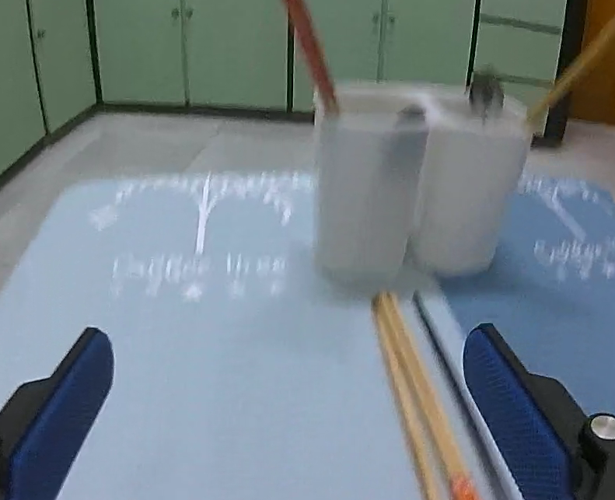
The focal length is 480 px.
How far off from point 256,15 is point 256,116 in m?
0.449

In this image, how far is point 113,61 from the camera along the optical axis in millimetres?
1945

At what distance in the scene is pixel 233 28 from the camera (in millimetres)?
1790

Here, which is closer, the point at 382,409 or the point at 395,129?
the point at 382,409

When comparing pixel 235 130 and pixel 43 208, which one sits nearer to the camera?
pixel 43 208

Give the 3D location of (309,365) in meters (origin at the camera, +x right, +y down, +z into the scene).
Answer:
(0.001, 0.069, 0.281)

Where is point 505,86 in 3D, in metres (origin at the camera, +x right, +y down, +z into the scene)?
(0.820, -0.647, 1.748)

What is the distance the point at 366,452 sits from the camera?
0.762 feet

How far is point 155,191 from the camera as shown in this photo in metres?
0.436

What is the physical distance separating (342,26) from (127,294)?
169.3 centimetres

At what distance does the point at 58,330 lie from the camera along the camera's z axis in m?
0.285

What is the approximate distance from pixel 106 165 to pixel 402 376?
162.1 cm

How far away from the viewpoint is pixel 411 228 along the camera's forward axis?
353mm

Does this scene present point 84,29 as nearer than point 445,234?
No

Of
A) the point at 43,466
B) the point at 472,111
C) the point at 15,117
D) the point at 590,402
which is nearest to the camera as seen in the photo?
the point at 43,466

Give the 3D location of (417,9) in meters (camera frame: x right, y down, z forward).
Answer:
(0.433, -0.912, 1.633)

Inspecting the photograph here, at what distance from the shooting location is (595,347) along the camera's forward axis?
28.8 cm

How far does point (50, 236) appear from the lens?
1.216 ft

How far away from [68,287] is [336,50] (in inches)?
67.22

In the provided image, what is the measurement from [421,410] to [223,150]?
1.622 m

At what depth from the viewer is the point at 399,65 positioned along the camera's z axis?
1781mm

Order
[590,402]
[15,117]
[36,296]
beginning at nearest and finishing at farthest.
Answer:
1. [590,402]
2. [36,296]
3. [15,117]
